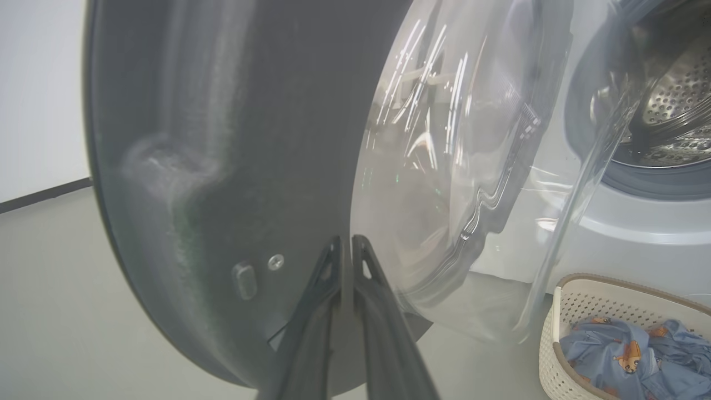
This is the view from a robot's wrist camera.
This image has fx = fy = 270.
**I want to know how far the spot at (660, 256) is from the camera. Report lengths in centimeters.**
~42.7 cm

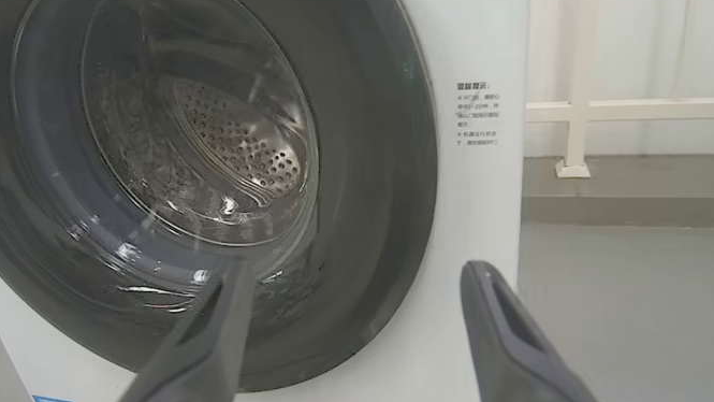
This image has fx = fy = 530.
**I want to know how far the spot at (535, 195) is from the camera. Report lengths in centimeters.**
~110.7 cm

